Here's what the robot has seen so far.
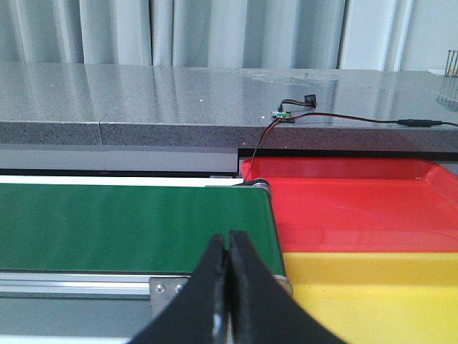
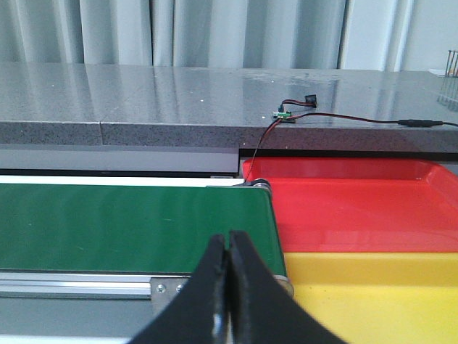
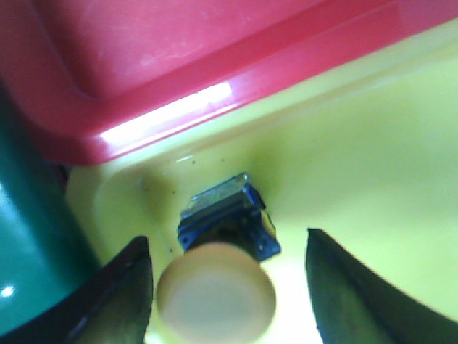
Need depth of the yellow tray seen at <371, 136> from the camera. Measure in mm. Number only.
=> 168
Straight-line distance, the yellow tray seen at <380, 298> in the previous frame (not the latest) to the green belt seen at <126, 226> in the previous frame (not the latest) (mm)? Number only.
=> 257
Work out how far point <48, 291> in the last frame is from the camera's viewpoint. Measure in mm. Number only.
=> 123
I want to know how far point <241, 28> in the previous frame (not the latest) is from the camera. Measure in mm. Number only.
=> 1081
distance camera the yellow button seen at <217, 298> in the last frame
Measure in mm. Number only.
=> 109
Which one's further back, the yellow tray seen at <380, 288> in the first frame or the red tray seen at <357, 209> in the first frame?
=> red tray
